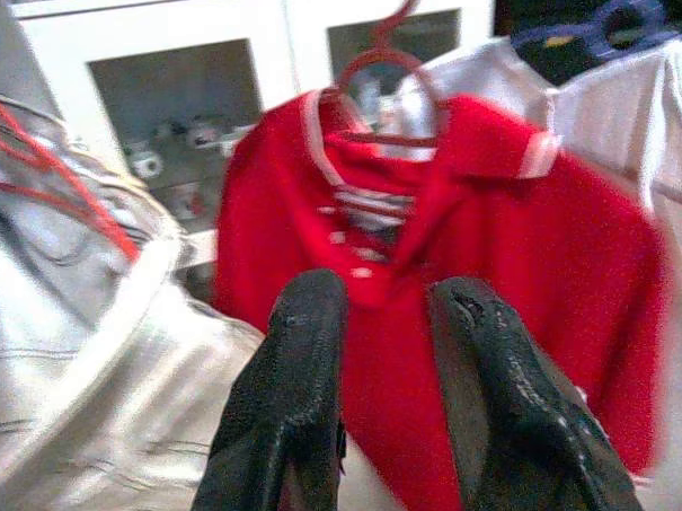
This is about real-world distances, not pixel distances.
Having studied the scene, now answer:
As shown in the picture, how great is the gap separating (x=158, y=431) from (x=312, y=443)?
14.8 cm

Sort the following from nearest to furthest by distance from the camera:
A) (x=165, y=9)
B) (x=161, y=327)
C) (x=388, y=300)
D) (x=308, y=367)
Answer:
1. (x=308, y=367)
2. (x=161, y=327)
3. (x=388, y=300)
4. (x=165, y=9)

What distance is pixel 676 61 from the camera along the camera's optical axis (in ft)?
0.81

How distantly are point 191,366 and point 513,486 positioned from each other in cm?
14.1

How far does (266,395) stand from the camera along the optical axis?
2.55 inches

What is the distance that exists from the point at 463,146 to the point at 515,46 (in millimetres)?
128

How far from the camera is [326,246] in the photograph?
1.177ft

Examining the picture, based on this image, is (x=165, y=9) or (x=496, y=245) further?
(x=165, y=9)

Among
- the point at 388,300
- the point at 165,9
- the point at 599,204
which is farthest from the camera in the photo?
the point at 165,9

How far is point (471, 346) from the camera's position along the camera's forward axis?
2.83 inches

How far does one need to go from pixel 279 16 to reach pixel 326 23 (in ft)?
0.24

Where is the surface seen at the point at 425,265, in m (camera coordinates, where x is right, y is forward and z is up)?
(0.059, 0.321, -0.007)

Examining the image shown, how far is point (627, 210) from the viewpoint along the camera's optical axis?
0.799ft

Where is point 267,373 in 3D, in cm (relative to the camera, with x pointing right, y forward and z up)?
(-1.1, 6.8, -1.8)

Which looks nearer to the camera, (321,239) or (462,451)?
(462,451)

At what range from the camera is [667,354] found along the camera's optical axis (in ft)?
0.87

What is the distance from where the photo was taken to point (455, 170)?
0.28 meters

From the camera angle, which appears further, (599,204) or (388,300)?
(388,300)

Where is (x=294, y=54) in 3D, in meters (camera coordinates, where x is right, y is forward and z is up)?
(-0.072, 0.722, 0.314)

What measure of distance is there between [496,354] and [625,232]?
22.5cm

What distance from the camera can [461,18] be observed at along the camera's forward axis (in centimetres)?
77.8

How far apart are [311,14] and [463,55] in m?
0.43

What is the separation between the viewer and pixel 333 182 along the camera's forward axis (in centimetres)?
34.8
